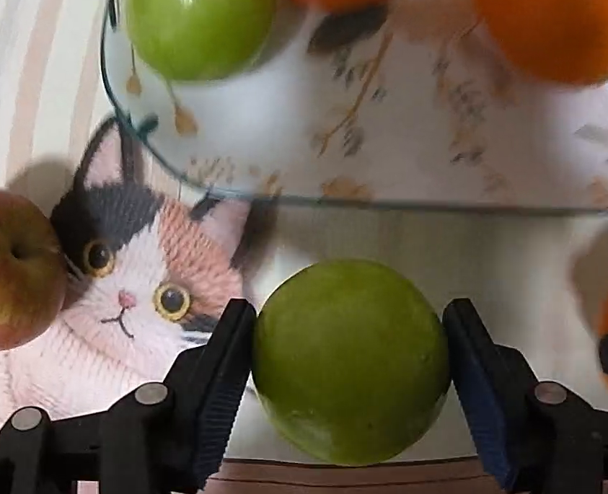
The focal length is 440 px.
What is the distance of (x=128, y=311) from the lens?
0.185 metres

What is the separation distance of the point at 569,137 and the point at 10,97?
0.277m

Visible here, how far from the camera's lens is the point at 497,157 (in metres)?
0.171

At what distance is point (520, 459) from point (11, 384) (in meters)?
0.230

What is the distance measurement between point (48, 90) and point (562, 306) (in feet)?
0.888

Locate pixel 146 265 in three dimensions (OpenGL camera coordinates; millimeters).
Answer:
(-68, -9, -185)

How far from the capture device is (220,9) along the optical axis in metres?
0.124

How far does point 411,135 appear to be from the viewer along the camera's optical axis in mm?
173

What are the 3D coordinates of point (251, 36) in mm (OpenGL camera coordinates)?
(-19, 70, -137)

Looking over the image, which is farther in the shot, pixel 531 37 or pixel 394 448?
pixel 531 37

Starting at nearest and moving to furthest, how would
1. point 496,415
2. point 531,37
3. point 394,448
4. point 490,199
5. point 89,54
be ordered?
point 496,415
point 394,448
point 531,37
point 490,199
point 89,54

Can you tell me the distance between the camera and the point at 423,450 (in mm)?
188

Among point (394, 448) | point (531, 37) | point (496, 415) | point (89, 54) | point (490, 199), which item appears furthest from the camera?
point (89, 54)

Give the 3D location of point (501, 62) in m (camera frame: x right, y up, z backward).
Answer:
(0.089, 0.082, -0.173)

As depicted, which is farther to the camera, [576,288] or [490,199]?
[576,288]

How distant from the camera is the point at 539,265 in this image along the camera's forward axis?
0.184 metres

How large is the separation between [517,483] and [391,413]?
3.5 cm

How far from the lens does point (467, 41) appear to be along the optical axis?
173 millimetres

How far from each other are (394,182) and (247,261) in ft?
0.226

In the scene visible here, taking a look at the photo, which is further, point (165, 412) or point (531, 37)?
point (531, 37)

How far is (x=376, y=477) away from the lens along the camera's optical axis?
188 mm

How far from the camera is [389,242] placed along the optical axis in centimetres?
18.4

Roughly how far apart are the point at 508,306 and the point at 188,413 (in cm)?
15.6
